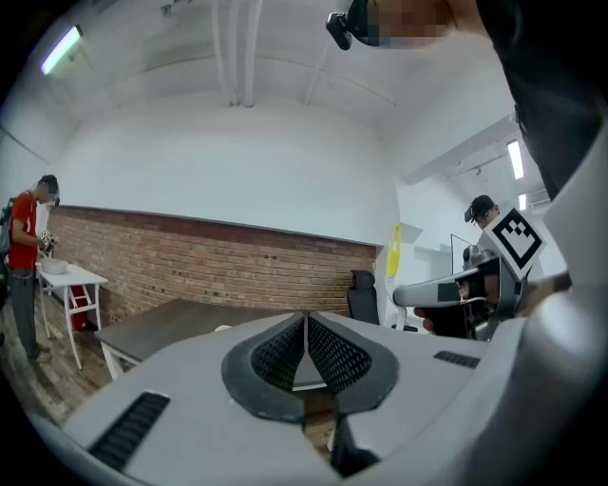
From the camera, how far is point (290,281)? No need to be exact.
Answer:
121 cm
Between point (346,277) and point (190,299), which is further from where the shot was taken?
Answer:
point (346,277)
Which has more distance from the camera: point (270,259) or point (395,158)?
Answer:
point (395,158)
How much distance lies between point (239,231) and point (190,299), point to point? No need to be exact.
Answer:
72 cm
